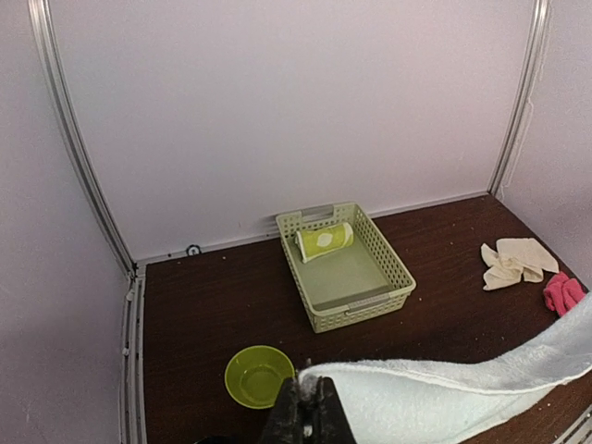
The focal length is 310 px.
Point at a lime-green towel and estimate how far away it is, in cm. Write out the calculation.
Location: (315, 242)
Endpoints: (298, 248), (352, 227)
Span in the image = √((352 - 298)² + (248 - 227)²) = 58 px
True span ≈ 13.6 cm
Depth = focal length · true span / span in the image = 310 · 13.6 / 58 = 72.7 cm
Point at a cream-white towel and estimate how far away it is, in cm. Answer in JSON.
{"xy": [519, 258], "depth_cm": 65.8}
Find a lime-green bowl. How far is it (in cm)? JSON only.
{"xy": [255, 374], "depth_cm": 49.8}
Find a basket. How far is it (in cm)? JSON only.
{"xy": [361, 282], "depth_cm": 66.3}
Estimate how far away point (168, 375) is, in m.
0.497
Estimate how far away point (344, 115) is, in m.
0.668
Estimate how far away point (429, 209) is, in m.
0.874
